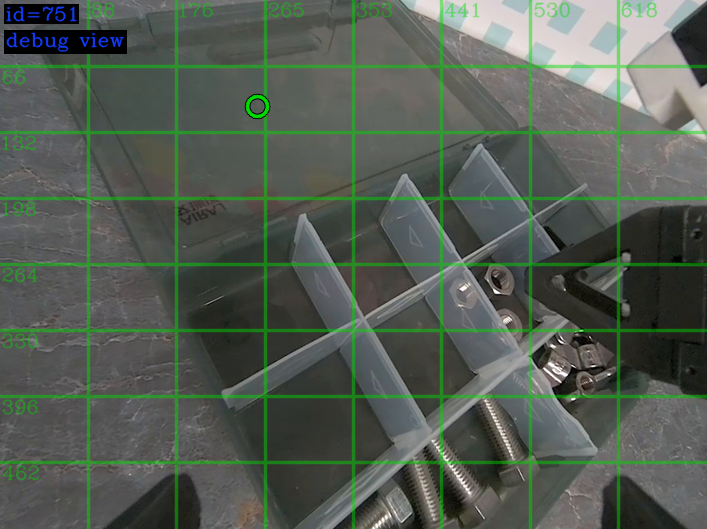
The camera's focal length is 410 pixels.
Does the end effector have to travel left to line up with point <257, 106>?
Yes.
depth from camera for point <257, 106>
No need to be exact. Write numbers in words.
Thirty-one centimetres.
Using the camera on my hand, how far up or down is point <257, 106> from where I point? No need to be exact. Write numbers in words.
Up by five centimetres.
